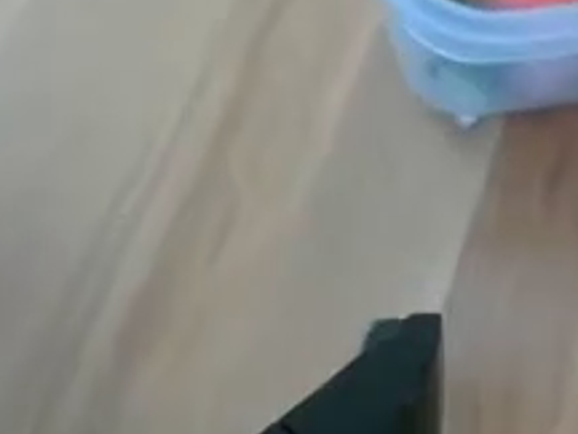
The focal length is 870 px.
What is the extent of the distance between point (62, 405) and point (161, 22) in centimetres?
10.7

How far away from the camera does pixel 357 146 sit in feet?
0.788

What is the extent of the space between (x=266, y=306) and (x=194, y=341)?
19 millimetres

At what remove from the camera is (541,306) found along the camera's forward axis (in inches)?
8.70

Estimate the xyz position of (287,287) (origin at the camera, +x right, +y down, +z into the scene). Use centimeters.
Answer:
(0.1, 1.8, 22.5)

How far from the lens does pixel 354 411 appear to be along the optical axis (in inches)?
3.06

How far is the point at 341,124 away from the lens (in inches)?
9.56

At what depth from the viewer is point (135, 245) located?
0.756 feet

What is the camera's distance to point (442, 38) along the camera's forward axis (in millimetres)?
183

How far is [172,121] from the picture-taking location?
9.61 inches

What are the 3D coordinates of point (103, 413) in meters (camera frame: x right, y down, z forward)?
(-0.041, 0.045, 0.215)

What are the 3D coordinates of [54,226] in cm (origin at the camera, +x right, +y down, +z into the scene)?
(-5.6, 0.2, 23.3)

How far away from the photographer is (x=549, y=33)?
182mm

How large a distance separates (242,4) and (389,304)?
0.325 feet

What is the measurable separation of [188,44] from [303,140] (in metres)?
0.044

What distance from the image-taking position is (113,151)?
0.241 metres

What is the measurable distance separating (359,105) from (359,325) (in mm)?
63

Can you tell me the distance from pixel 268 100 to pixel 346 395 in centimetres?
17.2
